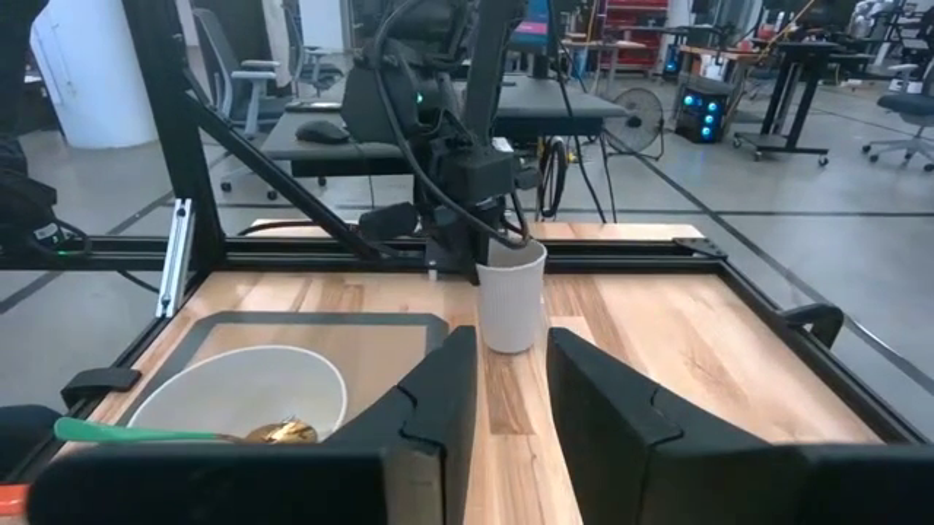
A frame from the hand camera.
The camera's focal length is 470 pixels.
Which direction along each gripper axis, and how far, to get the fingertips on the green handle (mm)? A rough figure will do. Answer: Move 273 millimetres to the left, 155 millimetres down and 156 millimetres forward.
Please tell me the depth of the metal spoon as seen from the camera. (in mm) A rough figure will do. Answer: About 403 millimetres from the camera.
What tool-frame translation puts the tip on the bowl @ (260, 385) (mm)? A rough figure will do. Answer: Head 193 millimetres to the left, 187 millimetres down and 252 millimetres forward.
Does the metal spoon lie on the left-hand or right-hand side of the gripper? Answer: The metal spoon? left.
